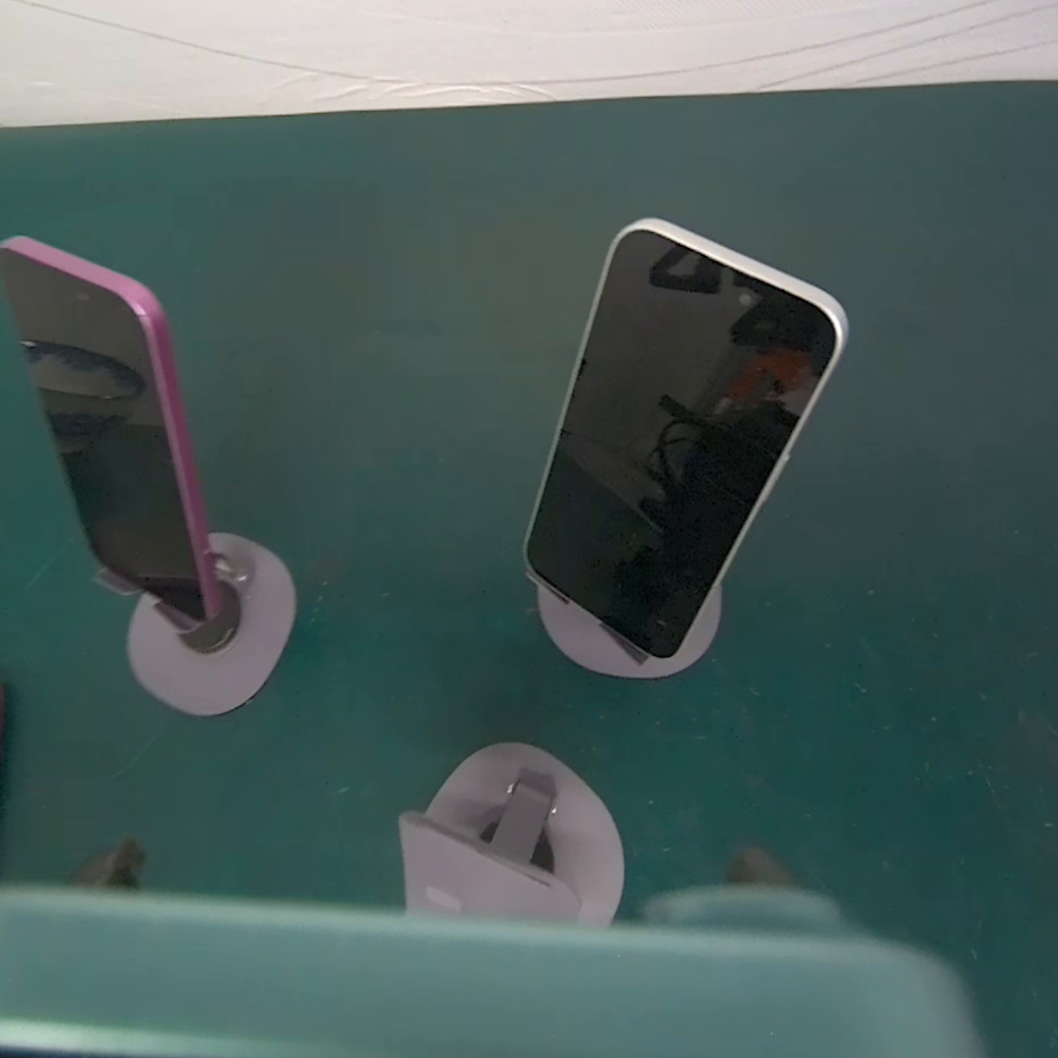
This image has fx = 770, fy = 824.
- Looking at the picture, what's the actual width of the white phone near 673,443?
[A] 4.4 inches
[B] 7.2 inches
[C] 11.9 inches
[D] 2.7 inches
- D
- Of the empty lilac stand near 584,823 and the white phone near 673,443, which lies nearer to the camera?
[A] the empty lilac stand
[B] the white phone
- B
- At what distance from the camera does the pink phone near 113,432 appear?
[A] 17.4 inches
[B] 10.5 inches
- B
